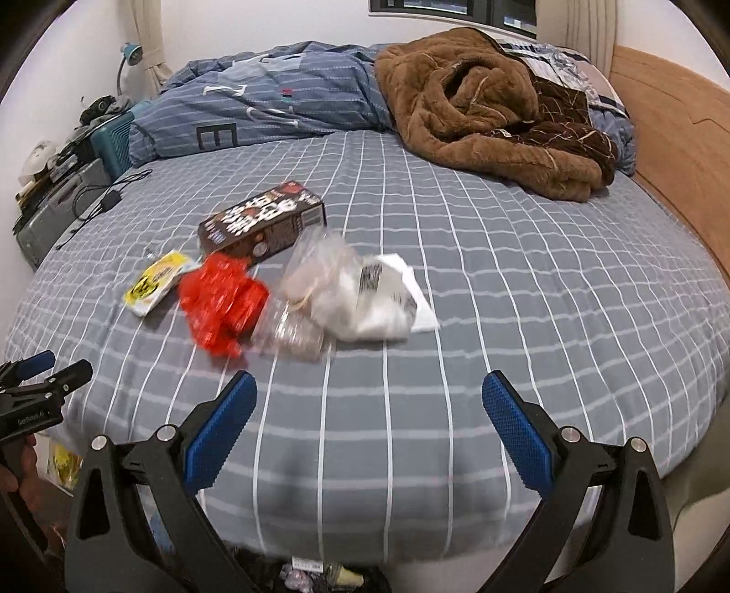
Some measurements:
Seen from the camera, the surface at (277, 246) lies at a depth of 12.6 inches.
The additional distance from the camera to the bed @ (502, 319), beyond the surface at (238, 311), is 1.8 inches.
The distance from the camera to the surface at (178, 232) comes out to 14.8 inches.
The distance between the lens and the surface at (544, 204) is 17.2 inches.
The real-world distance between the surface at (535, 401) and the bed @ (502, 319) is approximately 3.7 inches.
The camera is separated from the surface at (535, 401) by 8.2 inches.
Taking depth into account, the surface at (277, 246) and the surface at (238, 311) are 4.8 inches apart.
